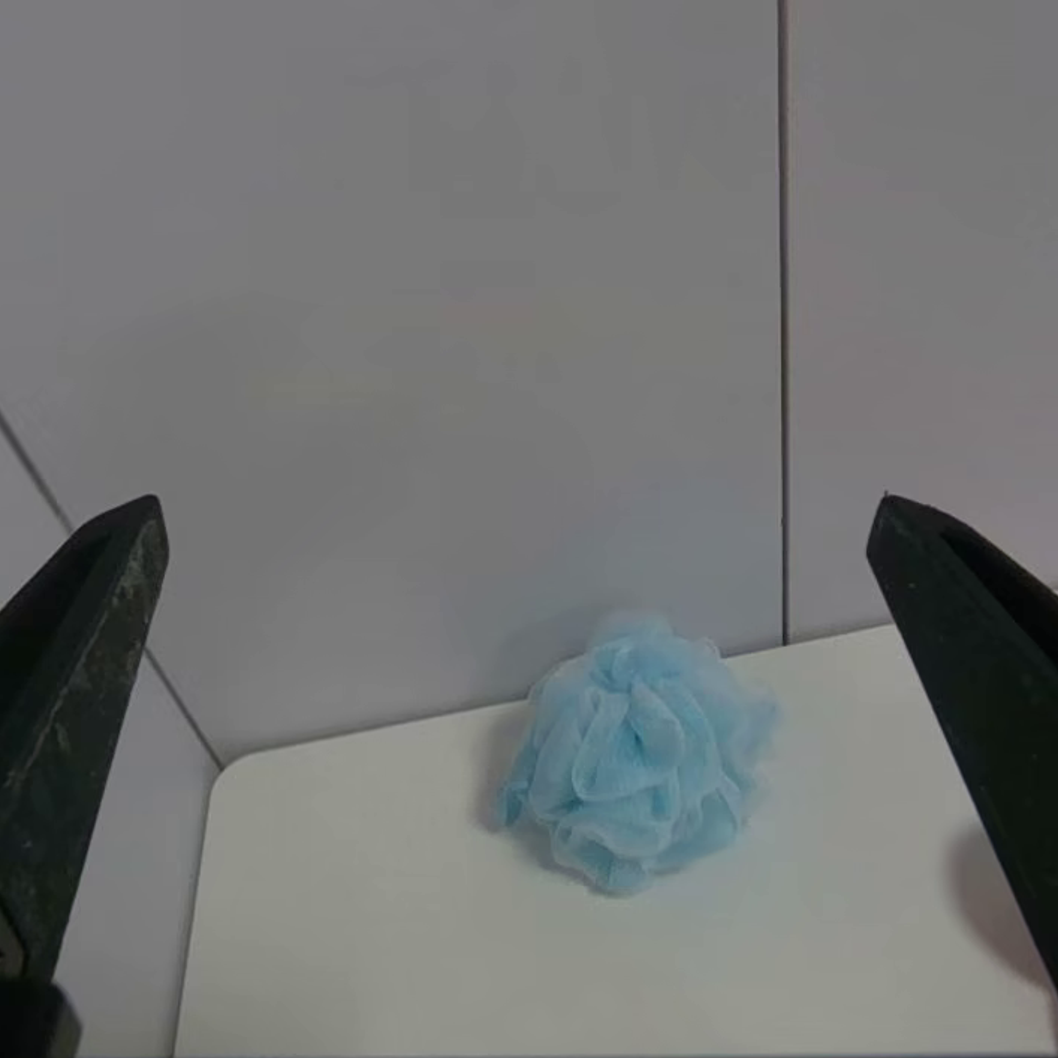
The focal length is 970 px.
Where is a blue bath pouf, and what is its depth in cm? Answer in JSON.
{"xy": [636, 780], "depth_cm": 48.9}
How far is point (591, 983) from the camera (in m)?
0.509
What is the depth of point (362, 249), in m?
0.447
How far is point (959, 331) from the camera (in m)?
0.494
